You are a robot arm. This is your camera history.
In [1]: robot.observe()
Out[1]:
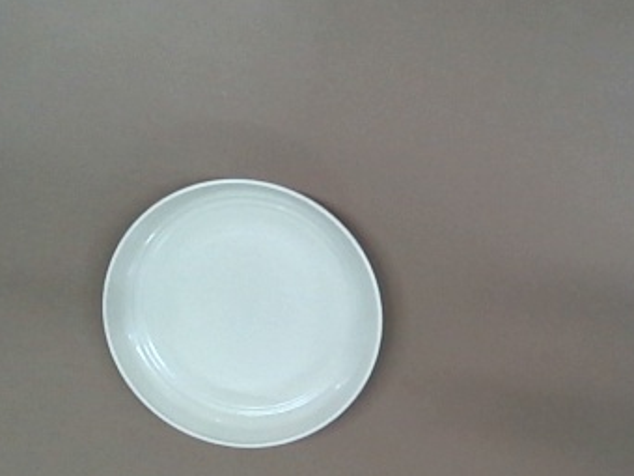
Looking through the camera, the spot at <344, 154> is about 511 millimetres away.
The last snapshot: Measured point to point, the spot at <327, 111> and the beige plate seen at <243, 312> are 157 millimetres apart.
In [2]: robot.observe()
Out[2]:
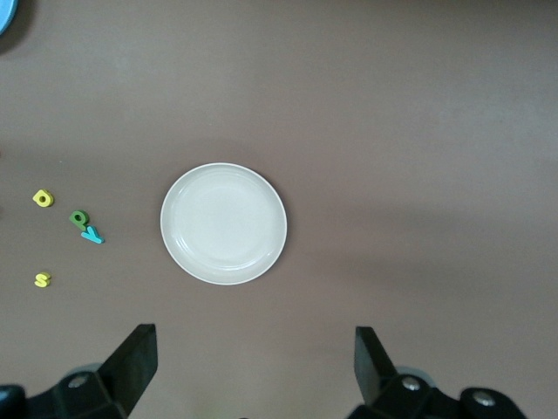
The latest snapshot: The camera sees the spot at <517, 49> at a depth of 478 millimetres.
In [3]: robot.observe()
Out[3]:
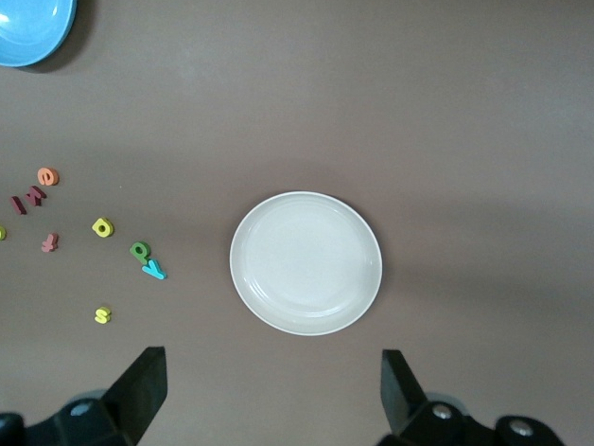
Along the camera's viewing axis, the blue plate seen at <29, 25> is 475 millimetres out.
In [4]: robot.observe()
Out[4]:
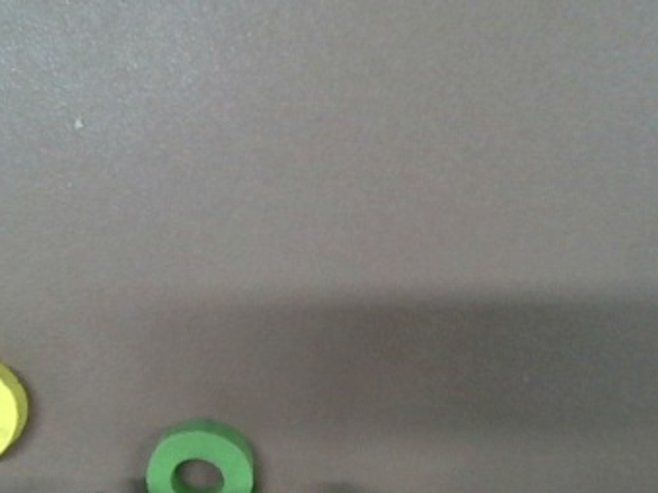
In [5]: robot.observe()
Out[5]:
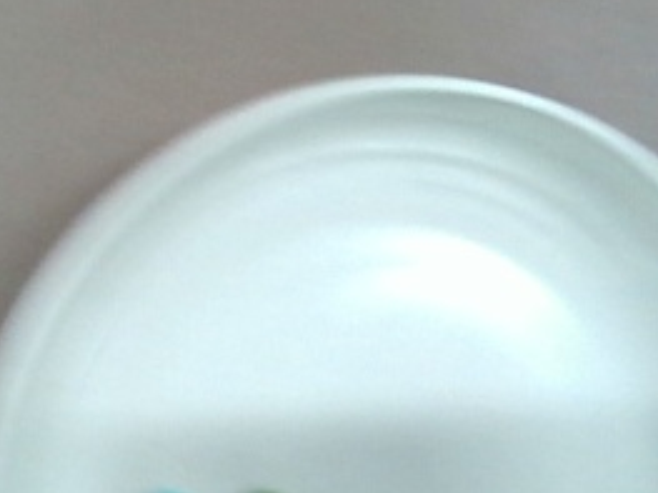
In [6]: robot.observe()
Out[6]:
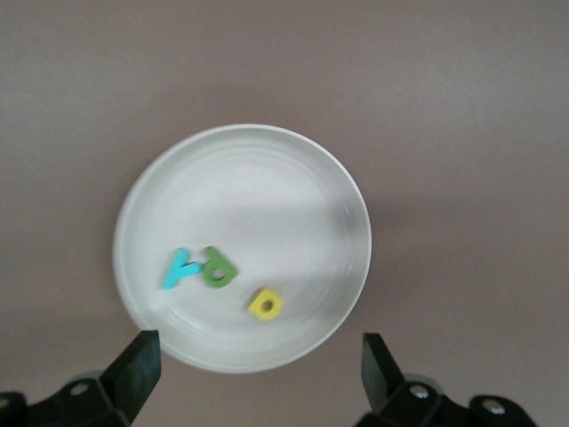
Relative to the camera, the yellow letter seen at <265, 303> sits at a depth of 299 millimetres.
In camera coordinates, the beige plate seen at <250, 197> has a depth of 280 millimetres.
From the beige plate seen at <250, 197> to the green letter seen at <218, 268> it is 64 millimetres.
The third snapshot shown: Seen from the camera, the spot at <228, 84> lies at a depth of 454 millimetres.
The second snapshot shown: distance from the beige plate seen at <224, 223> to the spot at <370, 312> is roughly 291 millimetres
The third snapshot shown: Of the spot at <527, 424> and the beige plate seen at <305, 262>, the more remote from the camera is the beige plate seen at <305, 262>.
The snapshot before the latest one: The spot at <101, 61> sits 223 millimetres from the camera.
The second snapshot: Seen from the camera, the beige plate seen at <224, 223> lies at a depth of 546 millimetres.
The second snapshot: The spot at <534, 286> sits 559 millimetres from the camera.
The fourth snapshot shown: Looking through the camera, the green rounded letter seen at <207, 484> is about 172 millimetres away.
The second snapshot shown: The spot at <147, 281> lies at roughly 580 millimetres from the camera.
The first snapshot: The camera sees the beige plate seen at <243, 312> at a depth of 536 millimetres.
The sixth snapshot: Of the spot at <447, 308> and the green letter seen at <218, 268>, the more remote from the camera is the spot at <447, 308>.
